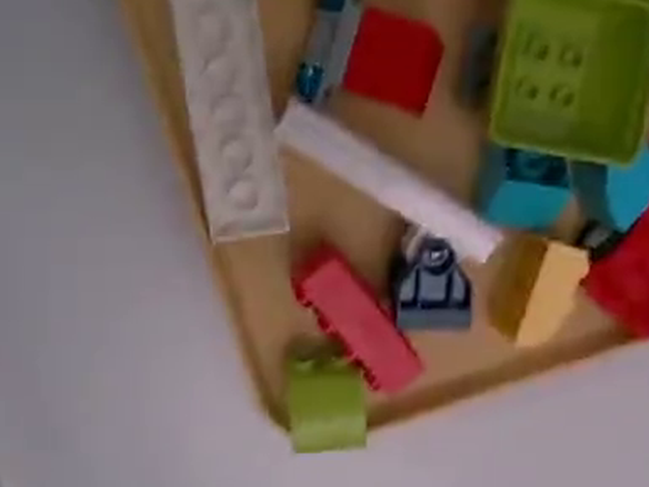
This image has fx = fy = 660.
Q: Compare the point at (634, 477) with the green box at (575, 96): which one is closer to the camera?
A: The green box at (575, 96), by the look of it.
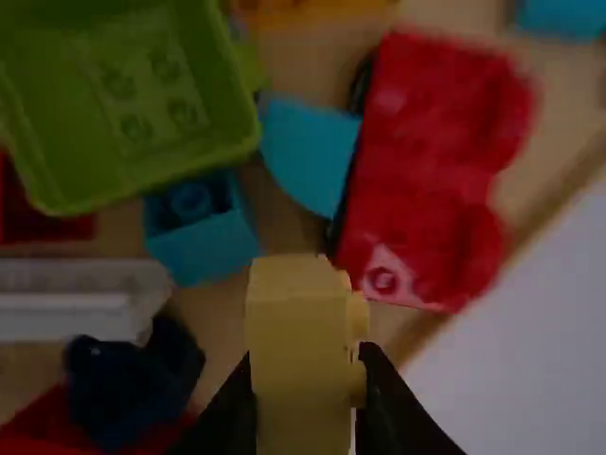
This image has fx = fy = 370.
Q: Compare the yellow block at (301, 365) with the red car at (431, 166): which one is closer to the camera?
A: The yellow block, by the look of it.
